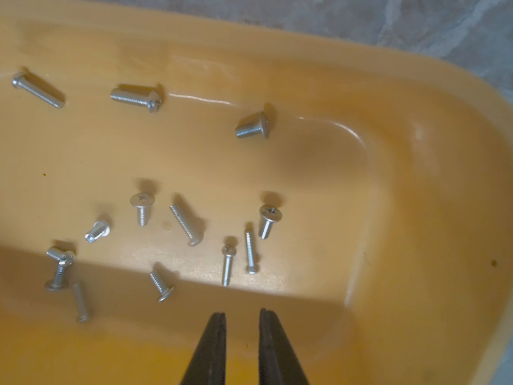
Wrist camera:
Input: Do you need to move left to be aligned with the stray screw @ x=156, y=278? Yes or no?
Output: Yes
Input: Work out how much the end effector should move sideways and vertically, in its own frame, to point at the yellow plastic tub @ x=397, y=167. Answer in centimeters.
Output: Shift 7.2 cm right and 3.5 cm up.
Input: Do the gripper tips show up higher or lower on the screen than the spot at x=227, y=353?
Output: The gripper tips are higher in the picture.
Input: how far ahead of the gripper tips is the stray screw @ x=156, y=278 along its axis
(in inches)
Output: 1.9 in along the approach axis.
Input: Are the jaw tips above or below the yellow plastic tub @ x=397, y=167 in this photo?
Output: In the photo, the jaw tips are below the yellow plastic tub @ x=397, y=167.
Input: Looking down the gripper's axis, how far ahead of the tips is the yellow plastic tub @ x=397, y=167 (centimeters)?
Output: About 4.9 cm, forward only.
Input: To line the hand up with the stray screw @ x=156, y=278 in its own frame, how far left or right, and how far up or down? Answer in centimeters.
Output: Move the gripper 5.1 cm left and 3.0 cm down.
